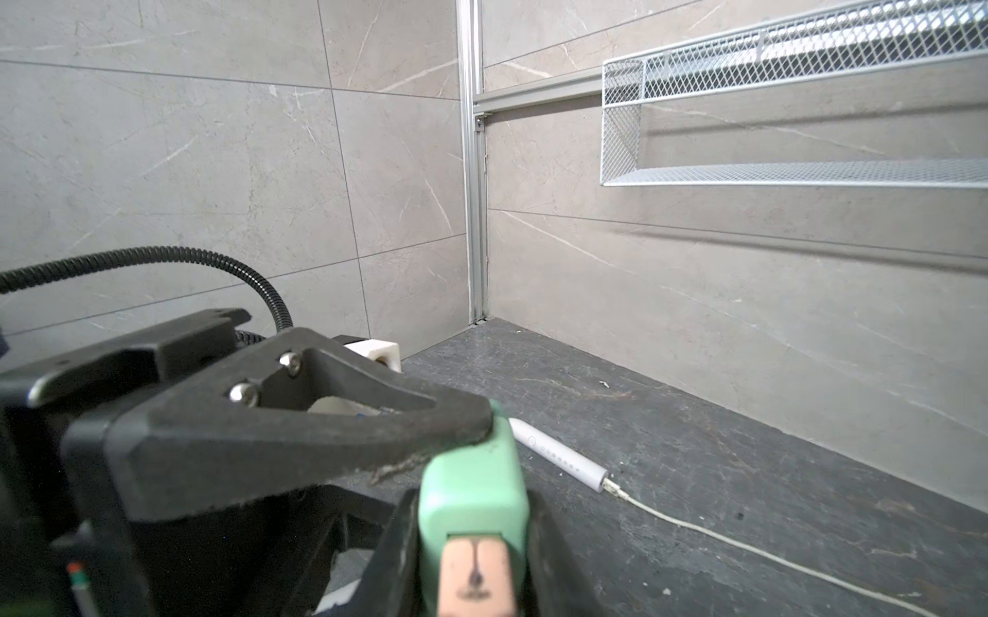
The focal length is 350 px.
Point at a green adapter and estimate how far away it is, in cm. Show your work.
Location: (471, 493)
Endpoints: (418, 508), (528, 505)
Span in pixels = √((528 − 418)² + (508 − 505)²) = 110 px
True span ≈ 2.4 cm
Distance = focal length × true span / span in pixels = 350 × 2.4 / 110 = 7.6 cm
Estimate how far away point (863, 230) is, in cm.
36.5
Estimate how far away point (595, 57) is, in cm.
51.3
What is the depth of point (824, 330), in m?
0.405
